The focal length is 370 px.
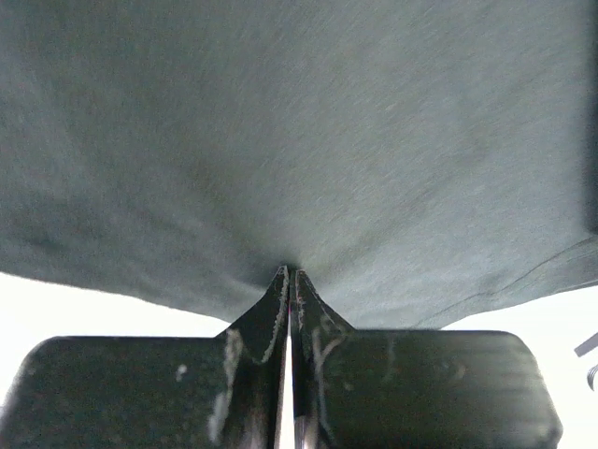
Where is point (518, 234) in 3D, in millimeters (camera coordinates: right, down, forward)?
(97, 3, 162)

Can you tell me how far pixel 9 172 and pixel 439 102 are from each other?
0.118 meters

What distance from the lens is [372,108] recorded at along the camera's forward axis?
10.2 cm

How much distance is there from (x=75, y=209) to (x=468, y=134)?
0.123 meters

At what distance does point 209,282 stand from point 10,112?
8.7 centimetres

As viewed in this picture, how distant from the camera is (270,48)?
0.274ft

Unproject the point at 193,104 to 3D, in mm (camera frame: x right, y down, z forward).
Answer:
(-26, -30, 91)

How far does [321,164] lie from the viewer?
113 millimetres

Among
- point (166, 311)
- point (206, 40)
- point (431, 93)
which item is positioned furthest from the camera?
point (166, 311)

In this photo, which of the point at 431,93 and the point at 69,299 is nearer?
the point at 431,93

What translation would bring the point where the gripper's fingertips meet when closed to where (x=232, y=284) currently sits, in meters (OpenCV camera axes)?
(-0.025, 0.006, 0.004)

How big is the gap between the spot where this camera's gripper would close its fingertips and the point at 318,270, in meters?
0.012

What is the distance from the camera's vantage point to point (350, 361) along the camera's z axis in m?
0.032

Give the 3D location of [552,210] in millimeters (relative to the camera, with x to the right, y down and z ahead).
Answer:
(106, -7, 153)

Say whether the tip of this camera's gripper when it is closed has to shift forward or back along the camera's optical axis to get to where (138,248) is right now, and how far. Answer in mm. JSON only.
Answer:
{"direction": "back", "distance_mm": 22}

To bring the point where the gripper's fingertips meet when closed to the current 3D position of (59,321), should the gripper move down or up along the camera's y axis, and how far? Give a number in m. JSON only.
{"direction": "down", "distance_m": 0.022}

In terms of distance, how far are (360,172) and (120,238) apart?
83mm

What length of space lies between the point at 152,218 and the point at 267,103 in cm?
5.4

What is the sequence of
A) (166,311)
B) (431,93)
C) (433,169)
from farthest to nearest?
(166,311) > (433,169) > (431,93)

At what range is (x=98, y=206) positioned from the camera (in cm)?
11.1

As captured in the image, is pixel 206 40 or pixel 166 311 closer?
pixel 206 40

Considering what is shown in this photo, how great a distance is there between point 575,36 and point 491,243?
0.090 m

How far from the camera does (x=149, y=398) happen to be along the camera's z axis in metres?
0.030

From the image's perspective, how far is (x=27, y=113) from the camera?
0.278 feet

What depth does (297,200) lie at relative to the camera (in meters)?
0.123

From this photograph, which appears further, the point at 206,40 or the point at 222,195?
the point at 222,195

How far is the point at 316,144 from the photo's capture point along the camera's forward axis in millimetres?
107
